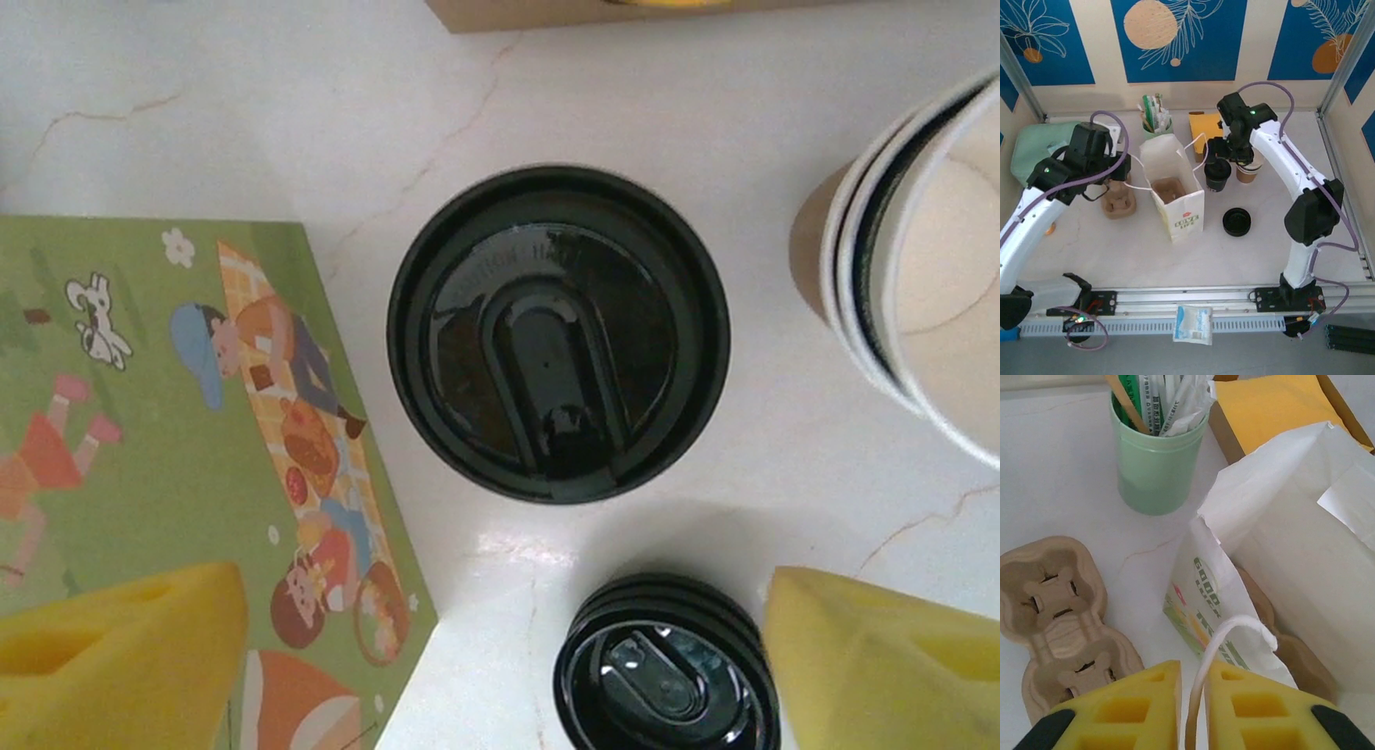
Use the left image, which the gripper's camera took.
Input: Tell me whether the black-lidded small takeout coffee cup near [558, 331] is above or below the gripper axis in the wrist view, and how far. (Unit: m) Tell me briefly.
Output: Moving 0.017 metres up aligns it.
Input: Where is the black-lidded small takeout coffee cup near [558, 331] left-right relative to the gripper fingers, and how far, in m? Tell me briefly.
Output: It's 0.012 metres to the right.
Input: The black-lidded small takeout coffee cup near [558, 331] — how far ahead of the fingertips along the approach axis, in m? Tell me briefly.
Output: I'd say 0.065 metres.
